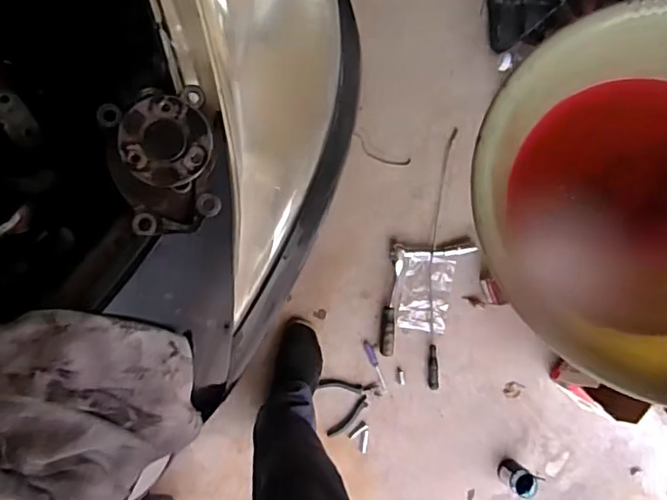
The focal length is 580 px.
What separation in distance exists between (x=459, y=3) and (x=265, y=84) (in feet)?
3.26

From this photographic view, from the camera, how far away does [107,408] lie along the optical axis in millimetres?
439

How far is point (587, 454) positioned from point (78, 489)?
4.397 ft

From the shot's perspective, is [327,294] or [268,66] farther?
[327,294]

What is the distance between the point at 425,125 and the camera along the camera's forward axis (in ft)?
4.34

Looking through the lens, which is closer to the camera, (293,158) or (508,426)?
(293,158)

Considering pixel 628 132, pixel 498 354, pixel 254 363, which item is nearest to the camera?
pixel 628 132

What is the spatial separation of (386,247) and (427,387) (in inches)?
12.94

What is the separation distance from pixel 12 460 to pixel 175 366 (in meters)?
0.13

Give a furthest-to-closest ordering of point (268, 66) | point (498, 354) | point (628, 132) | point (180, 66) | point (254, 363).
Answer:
1. point (498, 354)
2. point (254, 363)
3. point (628, 132)
4. point (268, 66)
5. point (180, 66)

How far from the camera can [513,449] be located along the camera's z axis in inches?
54.08

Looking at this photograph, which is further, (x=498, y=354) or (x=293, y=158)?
(x=498, y=354)

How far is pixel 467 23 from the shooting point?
1350 mm

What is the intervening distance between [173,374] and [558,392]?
1.15 meters

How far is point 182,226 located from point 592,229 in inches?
17.99

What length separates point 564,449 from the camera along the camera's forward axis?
1.42 meters

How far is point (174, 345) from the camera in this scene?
0.46 metres

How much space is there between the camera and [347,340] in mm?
1296

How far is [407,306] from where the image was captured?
4.326 ft

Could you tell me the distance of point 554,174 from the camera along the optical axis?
2.088 ft

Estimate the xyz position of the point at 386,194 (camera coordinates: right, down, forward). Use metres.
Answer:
(0.117, -0.124, 1.294)

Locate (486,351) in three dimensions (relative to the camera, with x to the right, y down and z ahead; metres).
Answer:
(0.348, 0.231, 1.364)

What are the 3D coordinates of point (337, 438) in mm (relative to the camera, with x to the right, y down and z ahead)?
(8, 410, 1296)
